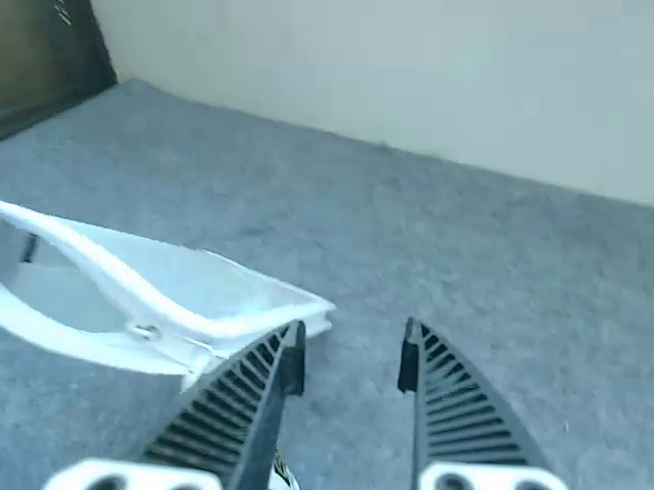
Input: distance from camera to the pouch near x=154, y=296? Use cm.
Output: about 17.6 cm
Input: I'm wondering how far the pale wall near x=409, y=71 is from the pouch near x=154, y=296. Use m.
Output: about 0.384 m
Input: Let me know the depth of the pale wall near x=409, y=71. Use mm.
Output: about 473 mm
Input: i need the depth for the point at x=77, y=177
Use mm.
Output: about 525 mm
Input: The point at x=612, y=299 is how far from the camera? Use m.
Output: about 0.352 m
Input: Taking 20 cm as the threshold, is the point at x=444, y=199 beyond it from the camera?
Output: yep
